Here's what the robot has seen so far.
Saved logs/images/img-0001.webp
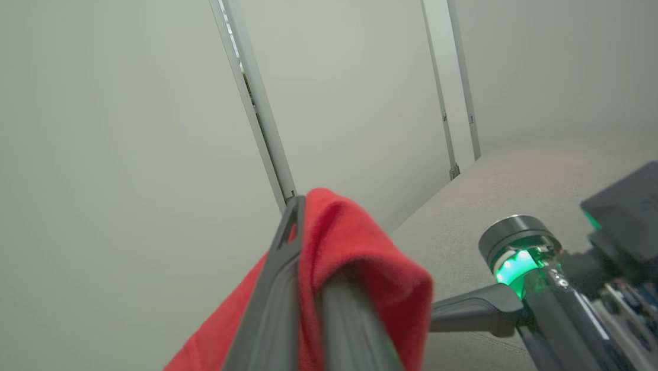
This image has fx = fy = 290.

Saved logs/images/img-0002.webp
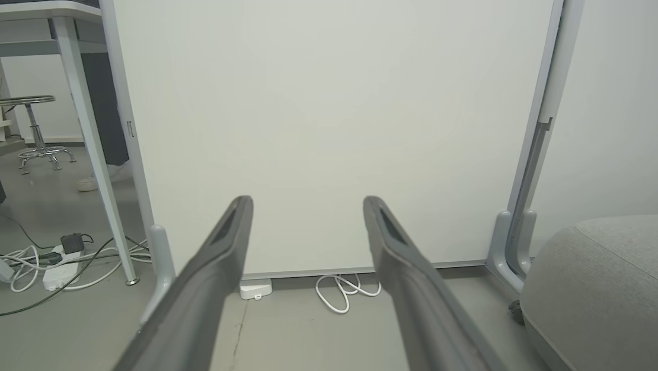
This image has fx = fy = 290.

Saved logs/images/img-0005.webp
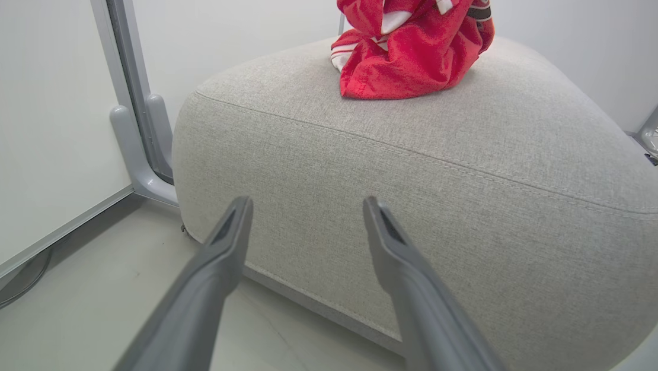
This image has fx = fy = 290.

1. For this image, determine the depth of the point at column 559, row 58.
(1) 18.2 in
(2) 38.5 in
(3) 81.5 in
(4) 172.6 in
(2) 38.5 in
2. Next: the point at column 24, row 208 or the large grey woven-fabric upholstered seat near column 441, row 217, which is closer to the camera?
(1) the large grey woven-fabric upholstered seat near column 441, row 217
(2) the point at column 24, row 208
(1) the large grey woven-fabric upholstered seat near column 441, row 217
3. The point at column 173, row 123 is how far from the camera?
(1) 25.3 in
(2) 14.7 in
(1) 25.3 in
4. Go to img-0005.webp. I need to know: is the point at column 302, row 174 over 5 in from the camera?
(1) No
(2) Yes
(2) Yes
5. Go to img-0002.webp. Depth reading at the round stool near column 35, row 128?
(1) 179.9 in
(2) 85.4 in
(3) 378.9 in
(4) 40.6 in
(2) 85.4 in
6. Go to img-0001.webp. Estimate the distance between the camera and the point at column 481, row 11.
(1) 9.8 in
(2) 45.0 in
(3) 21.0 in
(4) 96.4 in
(2) 45.0 in
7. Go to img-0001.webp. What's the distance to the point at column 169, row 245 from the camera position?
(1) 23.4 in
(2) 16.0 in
(1) 23.4 in
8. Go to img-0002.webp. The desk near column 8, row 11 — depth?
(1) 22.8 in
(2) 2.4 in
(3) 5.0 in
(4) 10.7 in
(1) 22.8 in
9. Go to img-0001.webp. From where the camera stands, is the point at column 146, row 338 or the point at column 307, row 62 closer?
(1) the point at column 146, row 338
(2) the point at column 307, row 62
(1) the point at column 146, row 338
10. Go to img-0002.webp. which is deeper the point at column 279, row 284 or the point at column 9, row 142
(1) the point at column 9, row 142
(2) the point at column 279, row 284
(1) the point at column 9, row 142
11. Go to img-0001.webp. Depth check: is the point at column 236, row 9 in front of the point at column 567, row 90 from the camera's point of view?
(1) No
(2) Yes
(2) Yes
